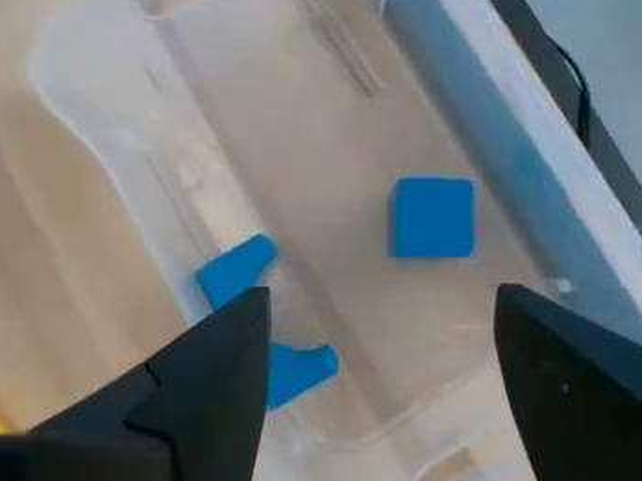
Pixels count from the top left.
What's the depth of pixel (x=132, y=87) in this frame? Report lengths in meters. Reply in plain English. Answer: In camera coordinates, pixel (x=132, y=87) has a depth of 0.270 m.
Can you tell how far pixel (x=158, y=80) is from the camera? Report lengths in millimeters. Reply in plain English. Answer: Pixel (x=158, y=80) is at a depth of 270 mm.
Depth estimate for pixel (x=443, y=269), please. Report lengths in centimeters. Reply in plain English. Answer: Pixel (x=443, y=269) has a depth from the camera of 26.4 cm.
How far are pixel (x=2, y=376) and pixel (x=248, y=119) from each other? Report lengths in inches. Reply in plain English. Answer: A straight line from pixel (x=2, y=376) to pixel (x=248, y=119) would be 6.0 in long.
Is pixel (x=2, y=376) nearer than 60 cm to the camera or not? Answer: Yep.
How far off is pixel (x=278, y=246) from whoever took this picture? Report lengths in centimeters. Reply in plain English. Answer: Pixel (x=278, y=246) appears at a camera distance of 26.5 cm.
